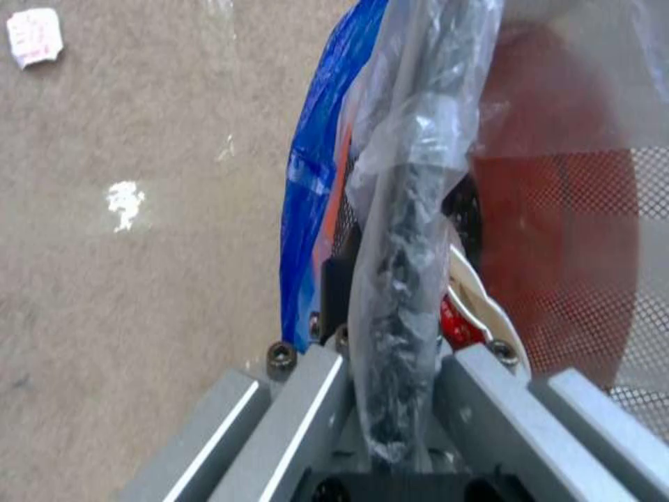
The camera is separated from the point at (x=274, y=252) by 44.1 centimeters.
The distance from the camera to the point at (x=100, y=481) comes out to 36.3 centimeters.
Measured from the camera, the point at (x=141, y=194) is 40.0 centimeters away.
Looking at the point at (x=606, y=171) and the point at (x=231, y=155), the camera sits closer to the point at (x=606, y=171).
The point at (x=5, y=244) has a depth from the camera of 35.7 centimeters.
